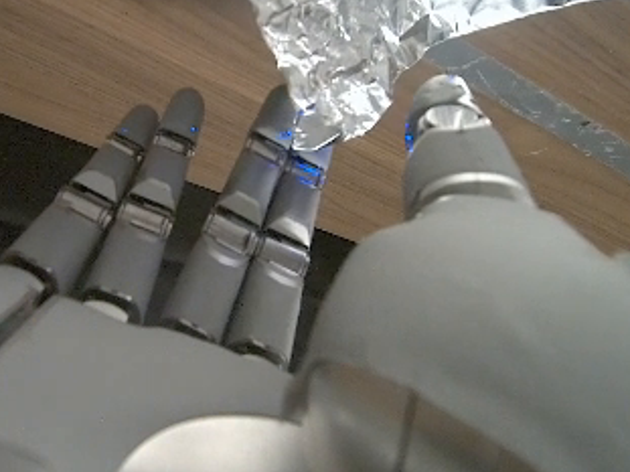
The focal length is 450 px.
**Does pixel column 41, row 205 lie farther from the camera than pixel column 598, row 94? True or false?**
true

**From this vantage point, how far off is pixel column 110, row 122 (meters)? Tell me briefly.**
Estimated at 0.320 meters.

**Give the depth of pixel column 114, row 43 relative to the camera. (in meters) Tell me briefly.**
Around 0.235 meters.

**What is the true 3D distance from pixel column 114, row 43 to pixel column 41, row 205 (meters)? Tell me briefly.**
About 0.168 meters, straight-line.

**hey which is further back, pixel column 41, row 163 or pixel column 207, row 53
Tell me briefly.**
The more distant is pixel column 41, row 163.

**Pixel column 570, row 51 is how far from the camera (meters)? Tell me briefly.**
0.229 meters.

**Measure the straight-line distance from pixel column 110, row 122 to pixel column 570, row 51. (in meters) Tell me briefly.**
Looks like 0.281 meters.

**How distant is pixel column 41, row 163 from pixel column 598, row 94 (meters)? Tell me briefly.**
Approximately 0.371 meters.

